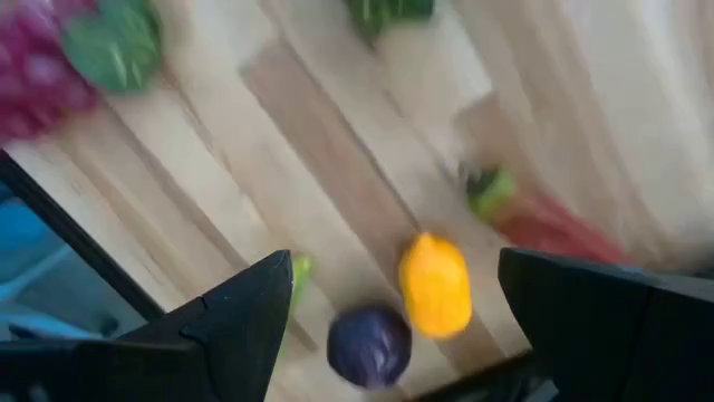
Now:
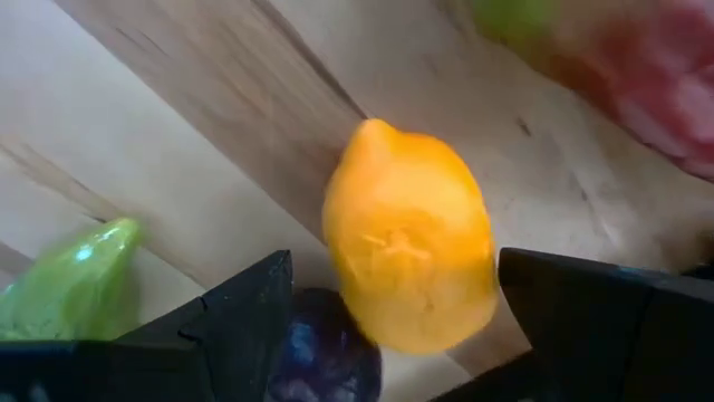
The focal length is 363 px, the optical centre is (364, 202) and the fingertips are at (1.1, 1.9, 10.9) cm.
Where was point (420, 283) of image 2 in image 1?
[437, 301]
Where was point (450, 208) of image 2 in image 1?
[452, 273]
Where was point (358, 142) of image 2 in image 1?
[418, 240]
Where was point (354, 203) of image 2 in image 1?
[415, 269]
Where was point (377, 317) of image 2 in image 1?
[418, 315]
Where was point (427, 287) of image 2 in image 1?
[440, 304]
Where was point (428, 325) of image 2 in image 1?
[439, 321]
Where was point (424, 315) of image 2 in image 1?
[438, 316]
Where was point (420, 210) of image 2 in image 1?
[440, 271]
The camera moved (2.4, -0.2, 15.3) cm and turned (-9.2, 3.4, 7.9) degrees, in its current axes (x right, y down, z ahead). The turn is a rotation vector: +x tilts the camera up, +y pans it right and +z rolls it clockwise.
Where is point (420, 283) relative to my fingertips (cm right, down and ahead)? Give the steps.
Match in image 1: (437, 301)
Lens distortion: small
Without the rotation = (437, 301) rotated by (9.2, -3.4, -7.9) degrees = (422, 231)
Disparity in y = 231 − 283 = -52 px
Pixels from centre = 231 − 202 = 29 px
Depth = (focal length × move down − pixels from centre × move ahead) ÷ disparity = (363 × (-0.2) − 29 × 15.3) ÷ (-52) = (-72.6 − 443.7) ÷ (-52) = -516.3 ÷ (-52) = 9.9 cm
Right of the camera = (x − centre x) × depth ÷ focal length = (420 − 364) × 9.9 ÷ 363 = 1.5 cm
Down from the camera = (y − centre y) × depth ÷ focal length = (283 − 202) × 9.9 ÷ 363 = 2.2 cm
From the fingertips = (right, down, depth) − fingertips = (1.5, 2.2, 9.9) − (1.1, 1.9, 10.9) = (0.4, 0.3, -1.0) cm
Is that point where the fingertips would close? yes
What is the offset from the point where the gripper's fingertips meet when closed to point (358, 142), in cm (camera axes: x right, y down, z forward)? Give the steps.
Match in image 1: (418, 240)
Lens distortion: small
Without the rotation = (418, 240) rotated by (9.2, -3.4, -7.9) degrees = (397, 175)
Disparity in x = 397 − 358 = 39 px
Pixels from centre = 397 − 364 = 33 px
Depth = (focal length × move right − pixels from centre × move ahead) ÷ disparity = (363 × 2.4 − 33 × 15.3) ÷ 39 = (871.2 − 504.9) ÷ 39 = 366.3 ÷ 39 = 9.4 cm
Right of the camera = (x − centre x) × depth ÷ focal length = (358 − 364) × 9.4 ÷ 363 = -0.2 cm
Down from the camera = (y − centre y) × depth ÷ focal length = (142 − 202) × 9.4 ÷ 363 = -1.6 cm
From the fingertips = (right, down, depth) − fingertips = (-0.2, -1.6, 9.4) − (1.1, 1.9, 10.9) = (-1.3, -3.5, -1.5) cm
Is that point where the fingertips would close? no
